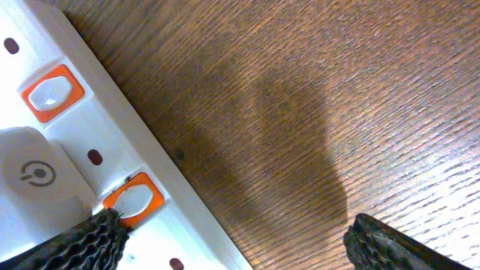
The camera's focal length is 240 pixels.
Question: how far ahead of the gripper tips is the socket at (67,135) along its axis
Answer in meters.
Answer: about 0.016 m

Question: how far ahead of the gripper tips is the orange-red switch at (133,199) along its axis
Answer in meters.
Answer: about 0.007 m

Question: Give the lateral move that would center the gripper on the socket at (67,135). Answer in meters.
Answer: left: 0.068 m

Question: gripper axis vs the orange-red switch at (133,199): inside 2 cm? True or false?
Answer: false

